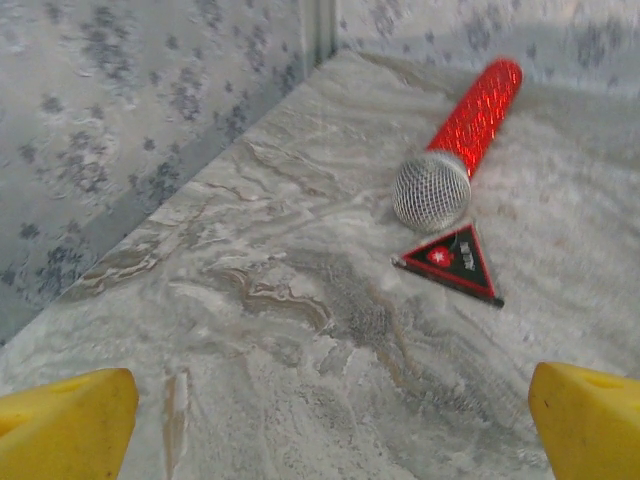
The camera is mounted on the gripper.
[request] What distance is pixel (x=316, y=108) from the camera at (centimeters)?
[reply] 37.9
[request] What distance is pixel (x=484, y=386) from the camera at (centimeters)?
[reply] 19.2
[request] What distance is pixel (x=553, y=425) from the camera at (centimeters)?
[reply] 8.3
